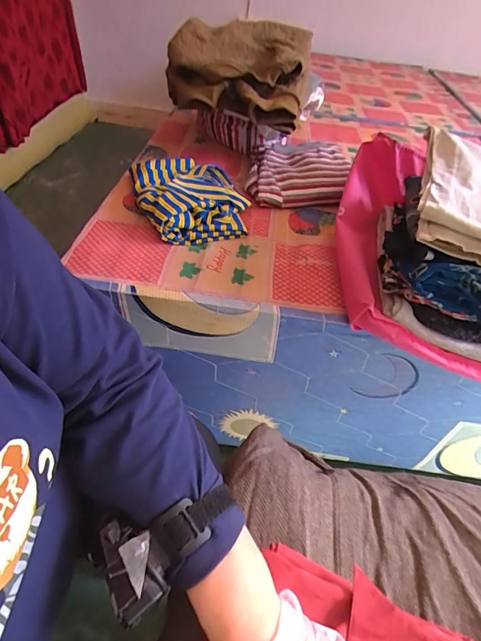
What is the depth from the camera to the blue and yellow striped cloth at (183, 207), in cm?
72.5
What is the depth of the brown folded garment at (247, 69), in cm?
82.9
